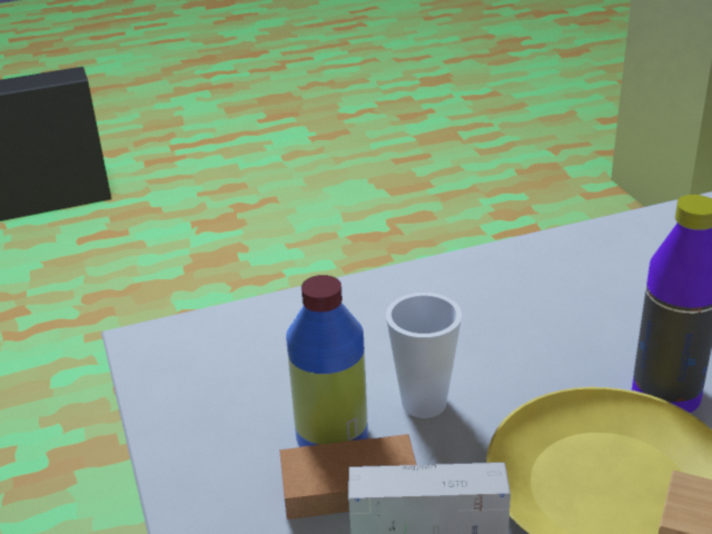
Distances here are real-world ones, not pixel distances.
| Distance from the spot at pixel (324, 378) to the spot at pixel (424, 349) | 84 mm |
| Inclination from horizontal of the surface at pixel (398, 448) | 0 degrees |
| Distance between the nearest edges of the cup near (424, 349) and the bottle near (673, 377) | 145 mm |
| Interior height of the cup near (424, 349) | 88 mm |
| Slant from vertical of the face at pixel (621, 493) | 90 degrees |
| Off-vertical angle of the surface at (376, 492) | 88 degrees |
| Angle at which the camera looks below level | 33 degrees |
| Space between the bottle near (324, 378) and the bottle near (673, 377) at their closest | 224 mm |
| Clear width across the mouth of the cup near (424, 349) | 52 mm |
